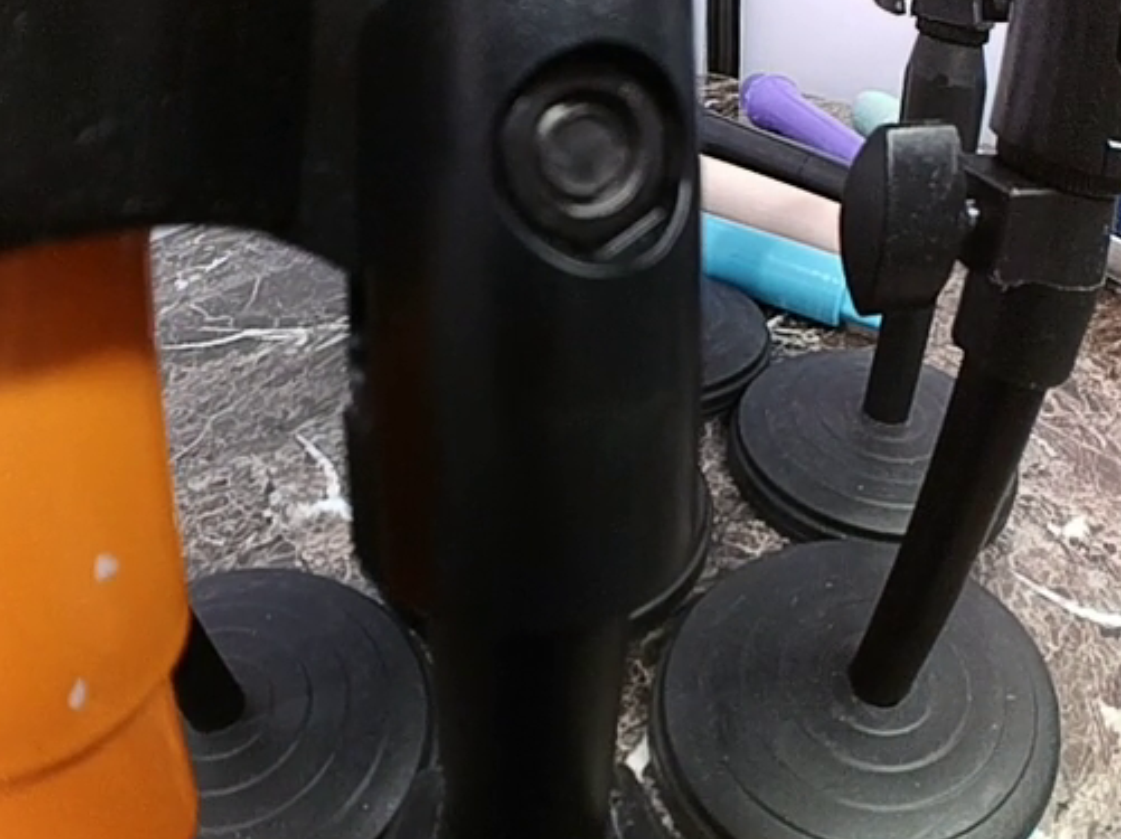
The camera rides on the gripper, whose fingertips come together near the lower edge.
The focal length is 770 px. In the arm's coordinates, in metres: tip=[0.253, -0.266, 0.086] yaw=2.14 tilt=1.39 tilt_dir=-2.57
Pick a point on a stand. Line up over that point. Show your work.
Stand: at (858, 719)
Where the gripper would land: (527, 800)
Gap right in the picture ≈ 0.075 m
Gap up in the picture ≈ 0.040 m
Picture right, in the arm's axes = (cos(yaw), sin(yaw)) = (cos(2.14), sin(2.14)) = (-0.539, 0.842)
Picture up, in the arm's axes = (-sin(yaw), cos(yaw)) = (-0.842, -0.539)
Move = gap right * picture right + gap up * picture up = 0.075 * (-0.539, 0.842) + 0.040 * (-0.842, -0.539) = (-0.074, 0.042) m
Goal = tip + move = (0.253, -0.266) + (-0.074, 0.042) = (0.179, -0.224) m
Distance to move = sqrt((-0.074)^2 + 0.042^2) = 0.085 m
Lined up before the move (within 0.02 m)? 0.085 >= 0.02, so no
